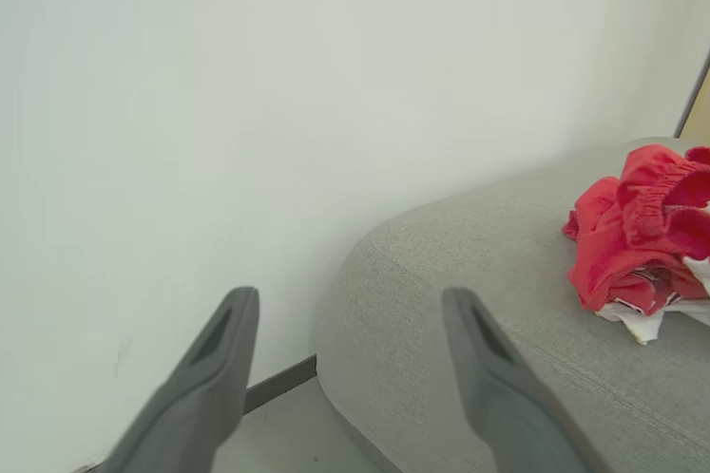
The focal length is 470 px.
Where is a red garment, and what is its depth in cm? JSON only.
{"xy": [659, 218], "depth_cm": 31.4}
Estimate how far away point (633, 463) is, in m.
0.317
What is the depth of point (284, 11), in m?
0.428
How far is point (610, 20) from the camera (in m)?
0.860
